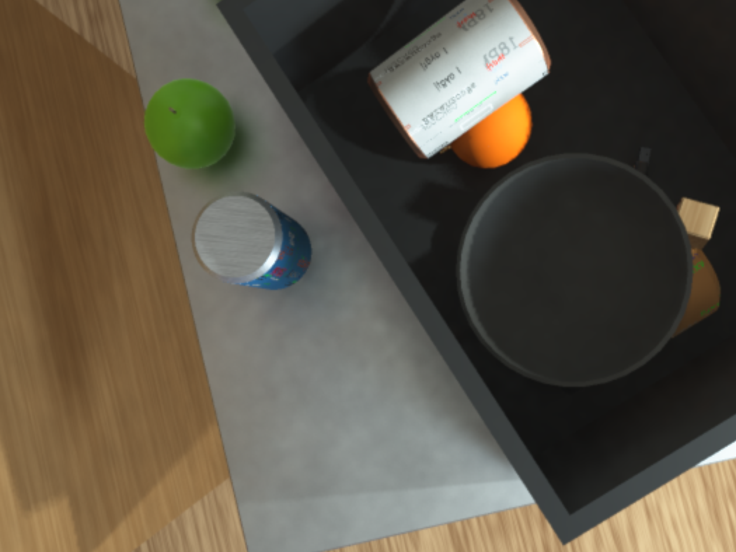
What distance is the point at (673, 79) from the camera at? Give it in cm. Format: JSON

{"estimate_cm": 58.0}

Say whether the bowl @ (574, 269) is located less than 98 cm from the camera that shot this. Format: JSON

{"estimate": true}

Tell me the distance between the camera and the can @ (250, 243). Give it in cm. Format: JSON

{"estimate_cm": 48.7}

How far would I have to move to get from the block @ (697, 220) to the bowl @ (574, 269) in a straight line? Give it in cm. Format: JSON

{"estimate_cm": 8.6}

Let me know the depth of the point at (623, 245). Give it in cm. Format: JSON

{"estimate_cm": 47.0}

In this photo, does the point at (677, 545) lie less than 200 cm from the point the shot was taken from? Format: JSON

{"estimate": true}

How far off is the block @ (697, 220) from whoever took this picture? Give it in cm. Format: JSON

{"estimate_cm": 46.6}

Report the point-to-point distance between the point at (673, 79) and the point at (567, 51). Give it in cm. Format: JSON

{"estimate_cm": 9.1}

